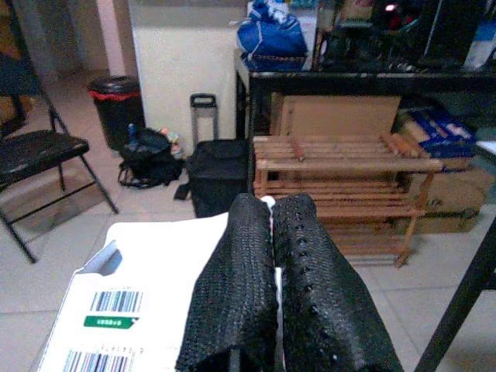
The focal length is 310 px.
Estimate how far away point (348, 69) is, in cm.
111.3
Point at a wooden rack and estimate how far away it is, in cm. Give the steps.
Location: (357, 209)
Opposite edges: (255, 150), (423, 213)
Apparent size = sqrt((423 - 255)**2 + (213 - 150)**2) = 179 px
Real size ~ 59.9 cm
Depth = focal length * real size / apparent size = 310 * 59.9 / 179 = 103.7 cm
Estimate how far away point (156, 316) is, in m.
0.108
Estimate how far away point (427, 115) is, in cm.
124.9
